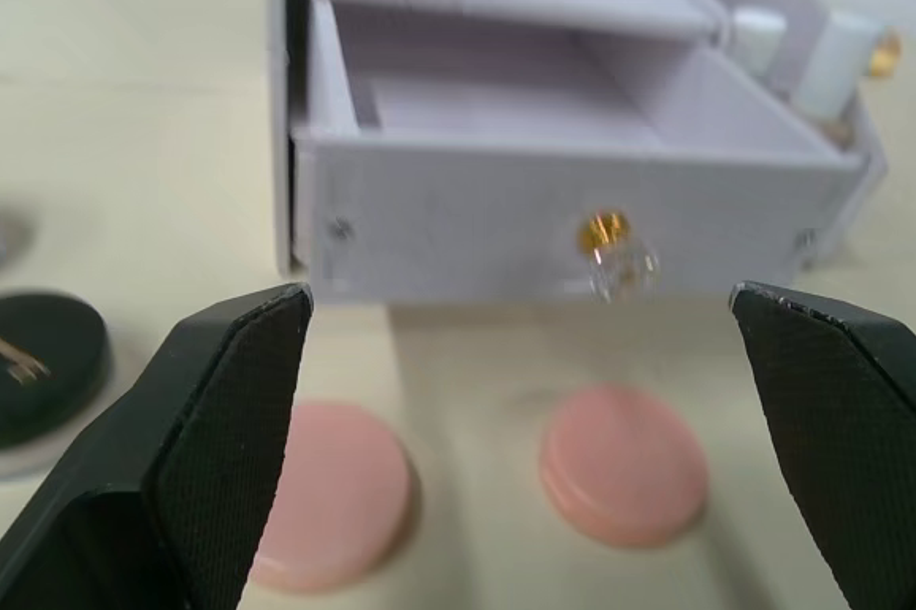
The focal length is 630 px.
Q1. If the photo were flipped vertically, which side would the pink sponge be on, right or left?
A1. right

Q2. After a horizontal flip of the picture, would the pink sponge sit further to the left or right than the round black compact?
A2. left

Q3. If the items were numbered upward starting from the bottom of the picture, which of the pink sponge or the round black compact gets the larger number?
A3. the round black compact

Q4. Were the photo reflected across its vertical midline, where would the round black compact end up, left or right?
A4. right

